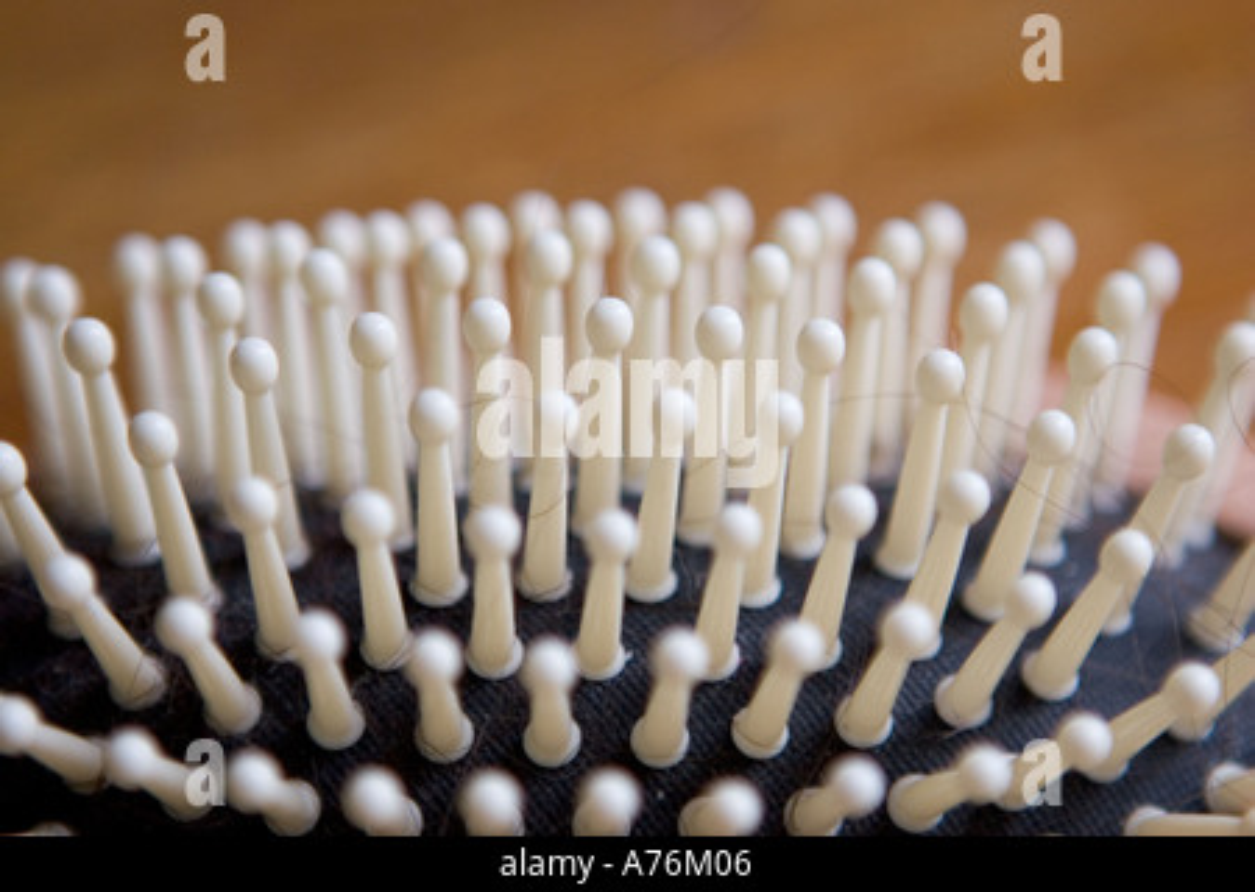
Range to the white plastic pin at (188, 358)? Roughly is fine.
Answer: Roughly 15 cm.
